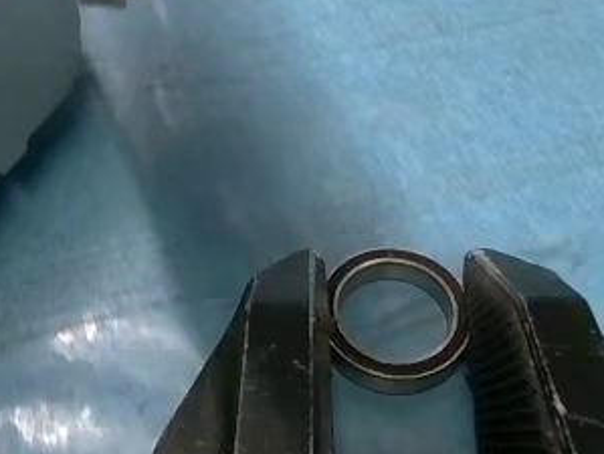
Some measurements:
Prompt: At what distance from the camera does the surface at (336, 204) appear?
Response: The estimated depth of the surface at (336, 204) from the camera is 12.0 cm.

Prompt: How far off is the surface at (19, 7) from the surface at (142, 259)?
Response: The segment joining the surface at (142, 259) and the surface at (19, 7) has a length of 3.7 cm.

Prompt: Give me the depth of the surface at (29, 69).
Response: The camera's distance to the surface at (29, 69) comes out to 10.2 cm.

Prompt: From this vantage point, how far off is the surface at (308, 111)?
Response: The surface at (308, 111) appears at a camera distance of 13.2 cm.

